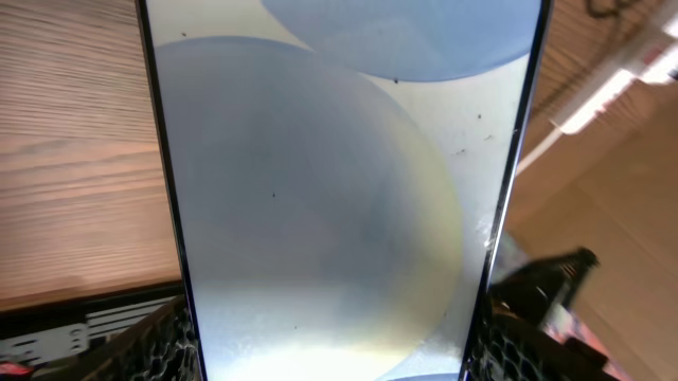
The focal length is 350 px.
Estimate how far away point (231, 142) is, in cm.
7.2
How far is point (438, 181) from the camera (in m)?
0.076
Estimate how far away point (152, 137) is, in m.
0.237
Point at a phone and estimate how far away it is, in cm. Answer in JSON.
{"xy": [340, 105], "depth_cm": 7.0}
